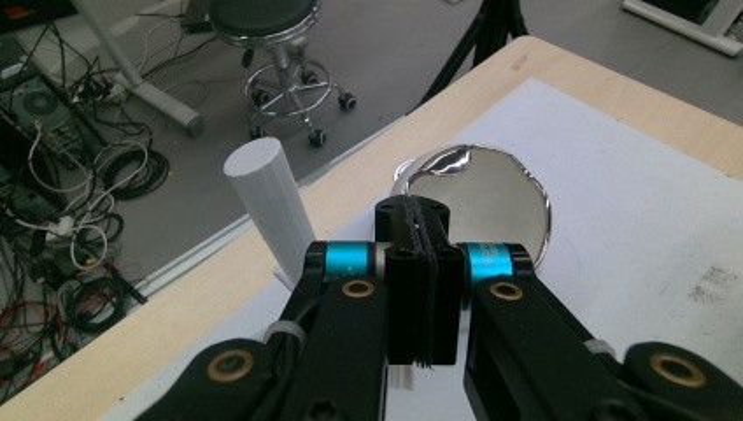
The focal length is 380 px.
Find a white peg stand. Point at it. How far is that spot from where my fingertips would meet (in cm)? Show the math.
Where the fingertips would meet: at (404, 235), depth ~ 11.4 cm
White peg stand: at (256, 165), depth ~ 11.6 cm
Forward = object depth - fingertip depth = 11.6 - 11.4 = 0.2 cm
Right of the fingertips ~ -4.5 cm
Down from the fingertips ~ -2.1 cm
Distance = sqrt(forward**2 + right**2 + down**2) = sqrt(0.2**2 + (-4.5)**2 + (-2.1)**2) = 5.0 cm
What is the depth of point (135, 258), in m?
1.172
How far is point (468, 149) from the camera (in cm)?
30.0
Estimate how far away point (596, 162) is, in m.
0.439
